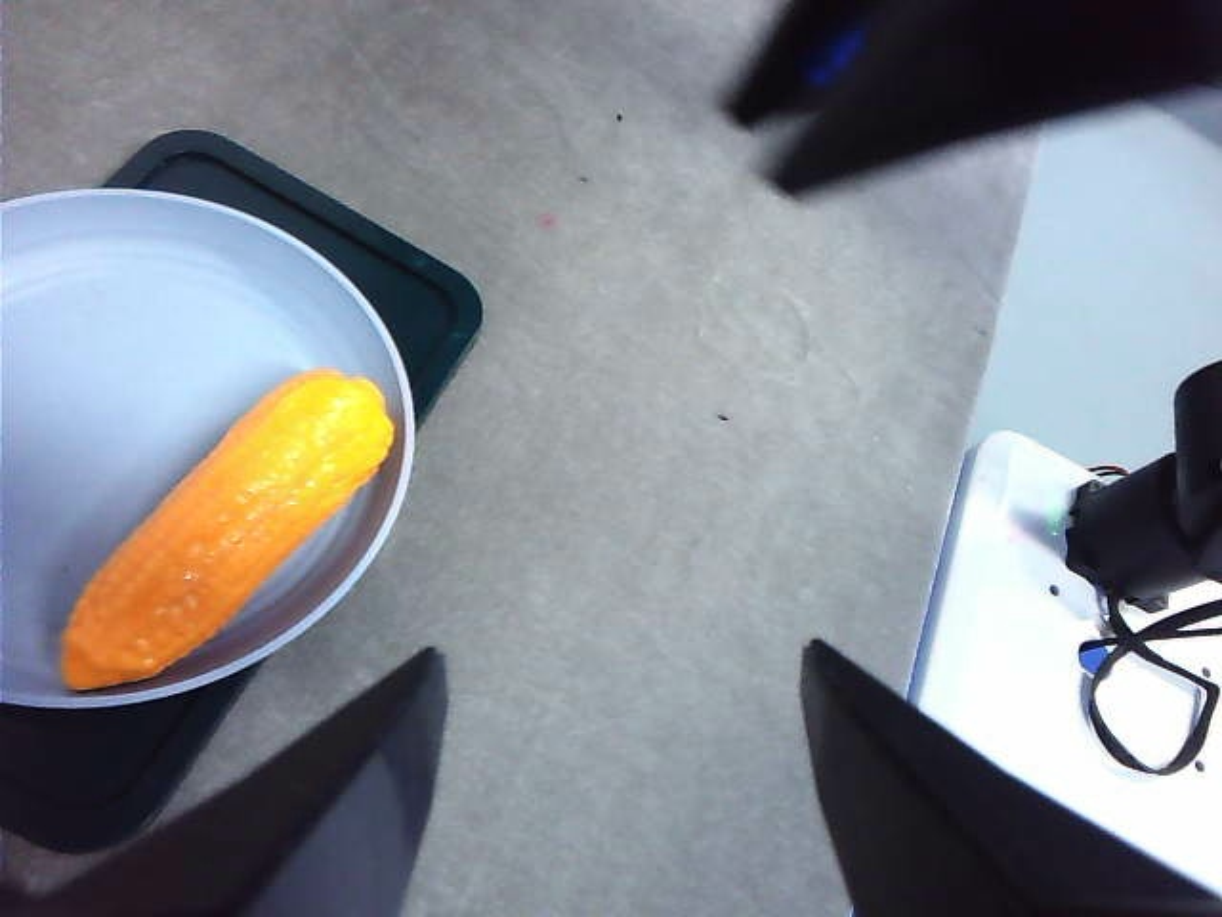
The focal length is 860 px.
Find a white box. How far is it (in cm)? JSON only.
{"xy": [1070, 652], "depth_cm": 43.3}
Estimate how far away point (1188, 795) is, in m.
0.418
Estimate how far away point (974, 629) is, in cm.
42.3
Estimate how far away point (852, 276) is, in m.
0.501
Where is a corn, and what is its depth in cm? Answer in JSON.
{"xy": [231, 526], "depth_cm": 29.6}
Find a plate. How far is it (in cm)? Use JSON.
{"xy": [115, 325], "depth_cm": 35.1}
